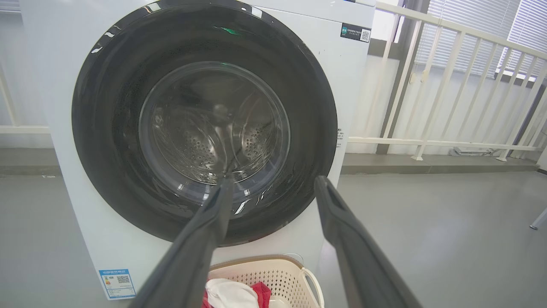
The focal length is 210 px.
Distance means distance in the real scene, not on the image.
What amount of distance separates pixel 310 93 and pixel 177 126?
286 mm

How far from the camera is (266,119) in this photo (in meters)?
0.45

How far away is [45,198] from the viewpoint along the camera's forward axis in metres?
0.88

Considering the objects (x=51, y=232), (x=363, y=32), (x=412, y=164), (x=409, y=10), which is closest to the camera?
(x=363, y=32)

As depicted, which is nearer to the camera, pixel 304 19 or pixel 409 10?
pixel 304 19

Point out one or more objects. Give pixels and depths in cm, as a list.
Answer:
- door [205,124]: 45.4 cm

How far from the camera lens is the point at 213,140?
47.2 cm

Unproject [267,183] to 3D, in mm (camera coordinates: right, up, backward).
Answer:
(-15, -81, -496)

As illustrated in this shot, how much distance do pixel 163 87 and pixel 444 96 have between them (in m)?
1.82

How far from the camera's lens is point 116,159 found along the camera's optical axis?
1.202 feet

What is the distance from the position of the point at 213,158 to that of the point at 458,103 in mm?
1852

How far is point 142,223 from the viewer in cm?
41.4

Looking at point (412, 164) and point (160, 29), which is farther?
point (412, 164)

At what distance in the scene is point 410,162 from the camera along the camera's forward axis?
1.59m

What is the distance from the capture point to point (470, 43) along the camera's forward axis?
1327 millimetres

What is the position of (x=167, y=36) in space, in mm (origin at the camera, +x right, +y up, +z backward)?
(-163, 174, -312)

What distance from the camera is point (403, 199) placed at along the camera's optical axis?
3.862 ft

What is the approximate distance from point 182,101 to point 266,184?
258 millimetres
